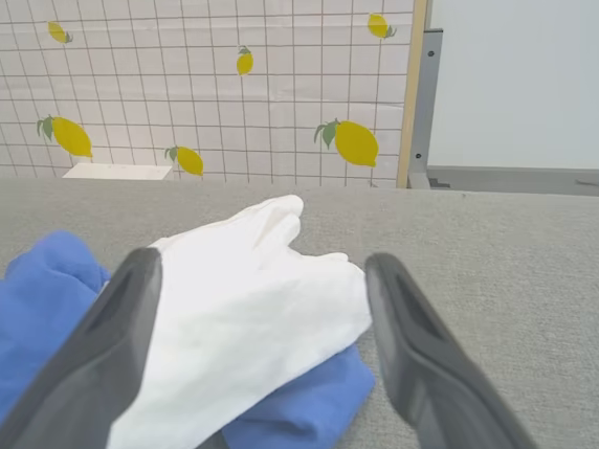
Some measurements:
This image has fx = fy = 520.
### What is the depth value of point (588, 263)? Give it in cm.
38.4

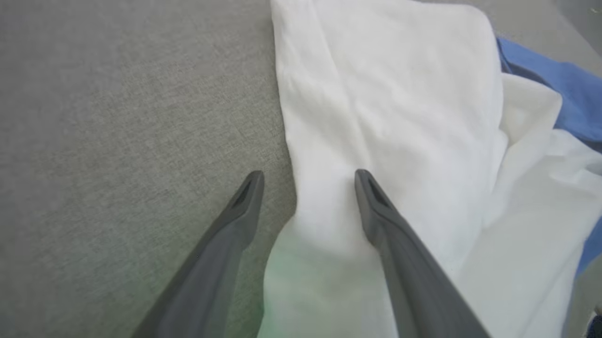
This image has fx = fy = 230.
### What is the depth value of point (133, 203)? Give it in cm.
9.9

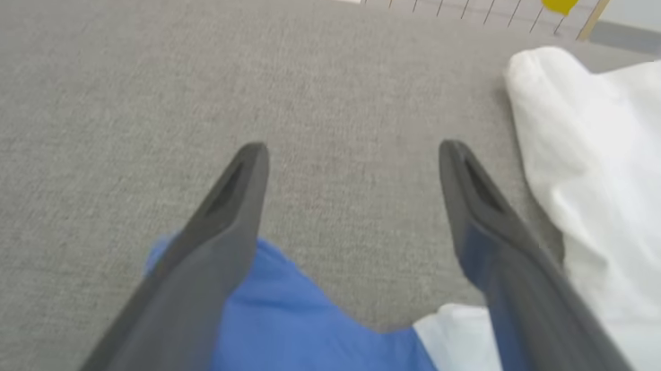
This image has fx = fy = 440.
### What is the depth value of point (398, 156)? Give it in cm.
22.8

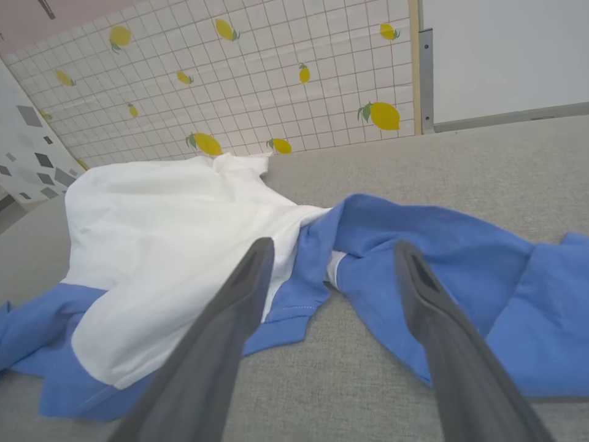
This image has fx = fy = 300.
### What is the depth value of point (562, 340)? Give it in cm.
13.5

